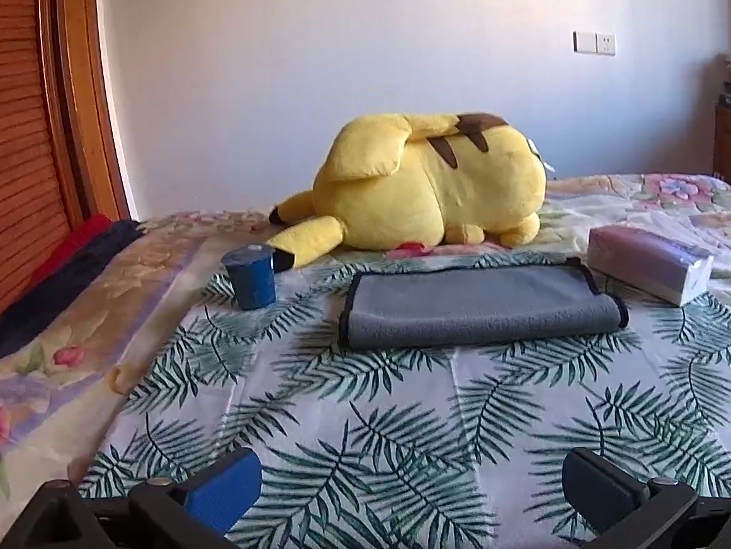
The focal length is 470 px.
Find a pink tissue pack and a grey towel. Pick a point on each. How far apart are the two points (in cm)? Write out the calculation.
Pink tissue pack: at (674, 272), depth ≈ 48.7 cm
Grey towel: at (454, 306), depth ≈ 50.0 cm
Gap across the image ≈ 26.7 cm
Depth gap = 50.0 - 48.7 = 1.3 cm
Distance = sqrt(gap across the image^2 + depth gap^2) = sqrt(26.7^2 + 1.3^2) = 26.7 cm
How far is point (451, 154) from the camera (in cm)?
70.4
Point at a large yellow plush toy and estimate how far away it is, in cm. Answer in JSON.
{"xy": [398, 178], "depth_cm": 68.3}
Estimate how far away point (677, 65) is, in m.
1.41
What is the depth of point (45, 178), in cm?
62.9
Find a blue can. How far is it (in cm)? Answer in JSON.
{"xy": [251, 263], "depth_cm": 51.6}
